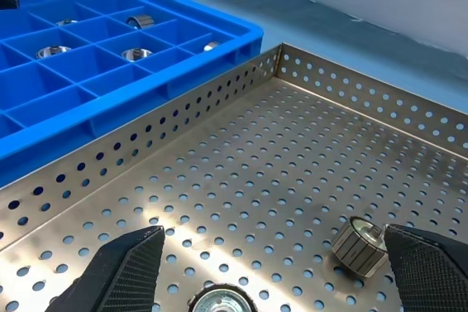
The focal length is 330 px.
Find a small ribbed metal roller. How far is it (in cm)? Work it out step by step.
Position in the image: (358, 246)
Edges: (340, 231), (384, 263)
Size in pixels = √((384 - 340)² + (263 - 231)²) = 54 px
Physical size ≈ 3.5 cm
Distance = focal length · physical size / size in pixels = 330 · 3.5 / 54 = 21.4 cm
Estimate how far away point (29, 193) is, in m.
0.205
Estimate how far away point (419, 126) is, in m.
0.356
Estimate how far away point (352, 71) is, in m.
0.364
